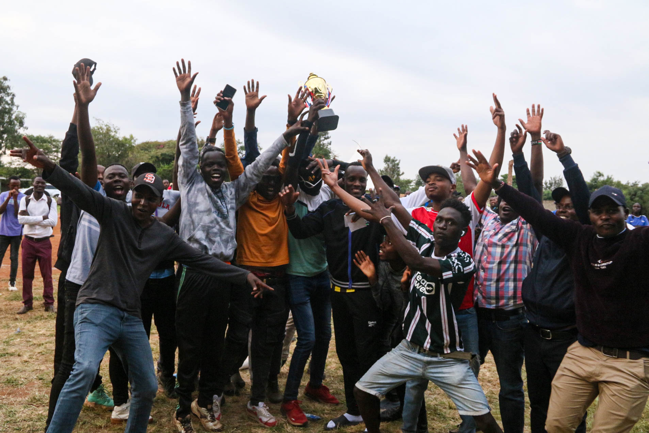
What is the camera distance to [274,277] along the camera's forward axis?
16.4ft

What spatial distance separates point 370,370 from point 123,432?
8.29 ft

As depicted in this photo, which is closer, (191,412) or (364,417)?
(364,417)

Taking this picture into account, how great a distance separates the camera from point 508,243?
4.39 meters

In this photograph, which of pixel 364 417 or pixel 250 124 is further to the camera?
pixel 250 124

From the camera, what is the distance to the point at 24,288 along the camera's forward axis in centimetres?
884

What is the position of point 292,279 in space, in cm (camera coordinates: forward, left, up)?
(516, 34, -68)

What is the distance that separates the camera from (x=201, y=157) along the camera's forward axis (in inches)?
191

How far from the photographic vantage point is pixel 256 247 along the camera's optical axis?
5.03m

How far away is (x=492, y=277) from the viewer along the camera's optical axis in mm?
4359

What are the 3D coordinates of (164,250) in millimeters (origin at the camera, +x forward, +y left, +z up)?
(4094, 1370, -294)

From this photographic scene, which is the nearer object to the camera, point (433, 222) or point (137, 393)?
point (137, 393)

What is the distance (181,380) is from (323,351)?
5.29 feet

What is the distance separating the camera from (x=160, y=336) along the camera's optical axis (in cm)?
523

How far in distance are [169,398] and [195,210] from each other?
232 centimetres

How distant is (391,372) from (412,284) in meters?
0.75

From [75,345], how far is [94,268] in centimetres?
71

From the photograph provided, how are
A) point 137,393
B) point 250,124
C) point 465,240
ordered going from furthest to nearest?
point 250,124 > point 465,240 > point 137,393

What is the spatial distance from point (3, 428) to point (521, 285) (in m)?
4.96

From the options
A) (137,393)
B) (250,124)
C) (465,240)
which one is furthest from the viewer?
(250,124)

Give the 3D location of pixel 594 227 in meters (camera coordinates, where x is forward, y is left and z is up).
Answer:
(3.64, -2.05, -0.08)

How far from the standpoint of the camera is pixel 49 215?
9305 mm

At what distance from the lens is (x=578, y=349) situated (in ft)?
11.9
